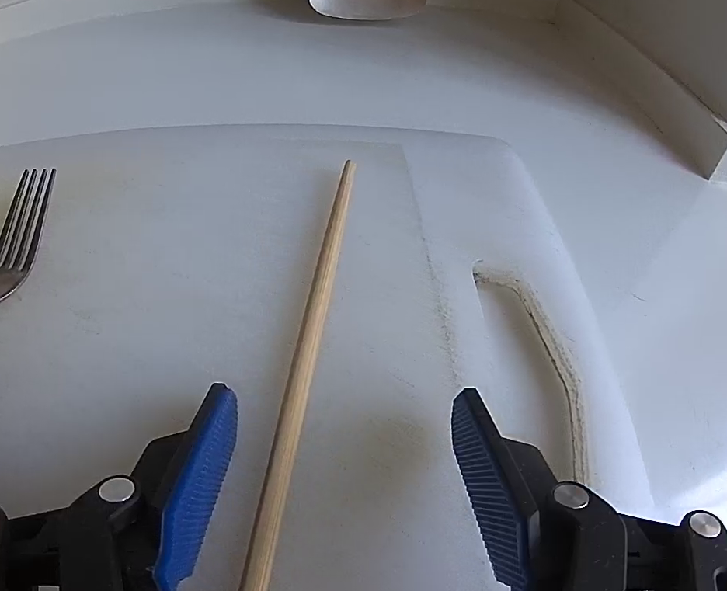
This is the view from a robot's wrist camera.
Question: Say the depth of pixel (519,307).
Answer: 164 mm

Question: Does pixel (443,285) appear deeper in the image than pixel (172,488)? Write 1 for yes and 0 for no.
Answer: 1

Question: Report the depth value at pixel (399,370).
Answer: 143 mm

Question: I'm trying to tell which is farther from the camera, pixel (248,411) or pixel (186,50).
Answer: Pixel (186,50)

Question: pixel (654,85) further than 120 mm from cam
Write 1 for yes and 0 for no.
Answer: 1

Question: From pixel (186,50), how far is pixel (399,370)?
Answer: 289 mm

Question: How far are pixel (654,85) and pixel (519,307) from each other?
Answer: 285 mm

